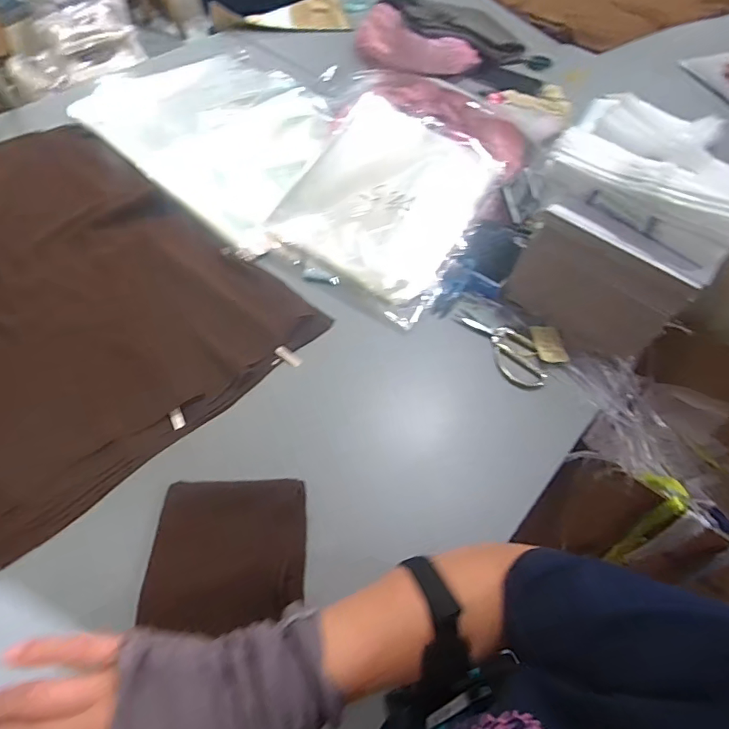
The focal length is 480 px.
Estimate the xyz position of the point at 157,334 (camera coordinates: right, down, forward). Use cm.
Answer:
(-27.6, -4.0, 64.5)

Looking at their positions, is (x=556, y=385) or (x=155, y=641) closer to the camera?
(x=155, y=641)

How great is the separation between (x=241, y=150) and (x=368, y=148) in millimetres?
275

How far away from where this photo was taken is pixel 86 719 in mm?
264

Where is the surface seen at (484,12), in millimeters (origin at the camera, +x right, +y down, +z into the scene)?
(346, -1013, 1400)

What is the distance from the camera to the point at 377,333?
0.704m

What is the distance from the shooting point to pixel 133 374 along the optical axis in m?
0.611

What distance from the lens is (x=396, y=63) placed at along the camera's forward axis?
1.084m

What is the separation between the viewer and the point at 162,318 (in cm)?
65.7

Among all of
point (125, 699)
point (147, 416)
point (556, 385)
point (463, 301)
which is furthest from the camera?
point (463, 301)

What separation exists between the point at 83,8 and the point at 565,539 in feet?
5.403

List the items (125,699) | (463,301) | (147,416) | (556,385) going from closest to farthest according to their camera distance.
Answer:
(125,699), (147,416), (556,385), (463,301)

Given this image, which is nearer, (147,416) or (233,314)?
(147,416)

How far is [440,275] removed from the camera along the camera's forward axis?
733mm

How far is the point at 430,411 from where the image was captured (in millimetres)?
686

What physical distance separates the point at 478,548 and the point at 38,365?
56.0cm

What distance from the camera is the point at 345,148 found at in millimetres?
815

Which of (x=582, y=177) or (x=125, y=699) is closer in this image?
(x=125, y=699)

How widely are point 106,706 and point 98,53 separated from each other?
4.696 ft

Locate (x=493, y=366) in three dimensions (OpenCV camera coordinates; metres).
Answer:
(0.177, 0.003, 0.667)

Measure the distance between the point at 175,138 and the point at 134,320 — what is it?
467 mm

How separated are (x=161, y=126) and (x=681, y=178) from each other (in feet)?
2.894

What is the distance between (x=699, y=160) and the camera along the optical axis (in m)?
0.577
